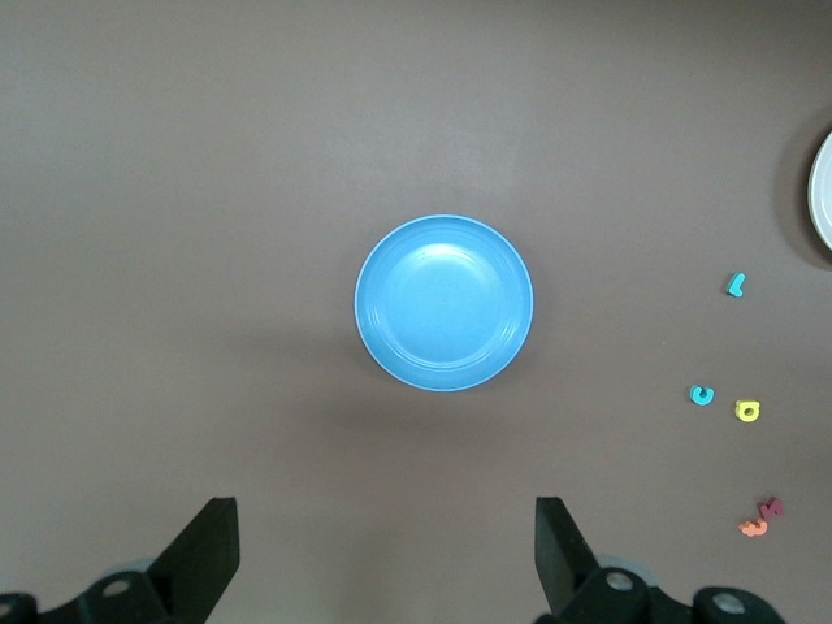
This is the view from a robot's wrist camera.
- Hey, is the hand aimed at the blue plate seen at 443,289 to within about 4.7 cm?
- No.
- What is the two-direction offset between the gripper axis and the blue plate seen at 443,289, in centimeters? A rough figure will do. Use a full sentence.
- To center the blue plate seen at 443,289 on the tool axis, the gripper moves 4 cm right and 6 cm up.
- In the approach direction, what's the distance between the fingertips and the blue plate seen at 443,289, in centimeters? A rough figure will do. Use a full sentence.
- Along the tool axis, the blue plate seen at 443,289 sits beyond the tool tip by 42 cm.
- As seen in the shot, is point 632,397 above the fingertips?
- Yes.
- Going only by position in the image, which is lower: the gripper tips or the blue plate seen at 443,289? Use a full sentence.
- In the image, the gripper tips appear lower than the blue plate seen at 443,289.
